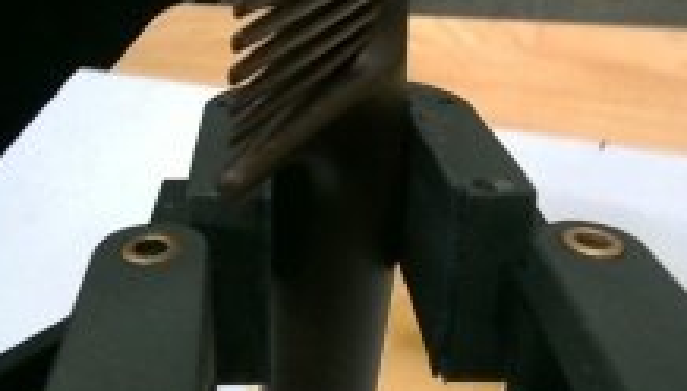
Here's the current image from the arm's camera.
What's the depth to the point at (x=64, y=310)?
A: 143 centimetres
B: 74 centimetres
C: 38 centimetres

C

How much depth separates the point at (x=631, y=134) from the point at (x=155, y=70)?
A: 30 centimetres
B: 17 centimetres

B

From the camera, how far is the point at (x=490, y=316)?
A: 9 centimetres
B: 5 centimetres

A

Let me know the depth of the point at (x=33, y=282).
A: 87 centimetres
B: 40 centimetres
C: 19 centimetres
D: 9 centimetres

B

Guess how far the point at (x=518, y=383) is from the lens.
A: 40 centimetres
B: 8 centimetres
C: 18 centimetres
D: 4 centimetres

B

